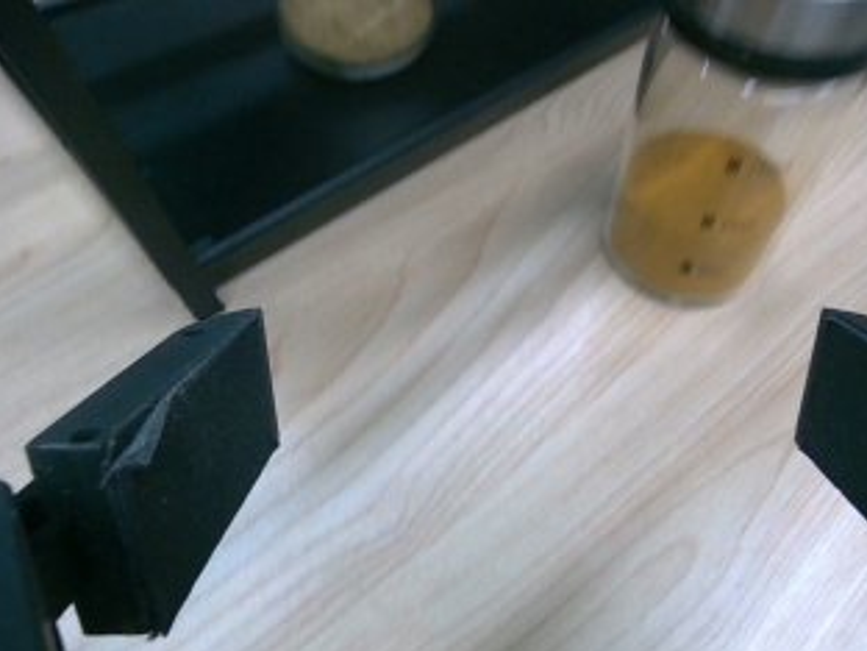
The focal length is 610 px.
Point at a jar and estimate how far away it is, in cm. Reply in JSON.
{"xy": [760, 65], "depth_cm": 12.9}
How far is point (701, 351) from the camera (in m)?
0.19
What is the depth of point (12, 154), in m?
0.24
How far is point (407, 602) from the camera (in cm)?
14.9
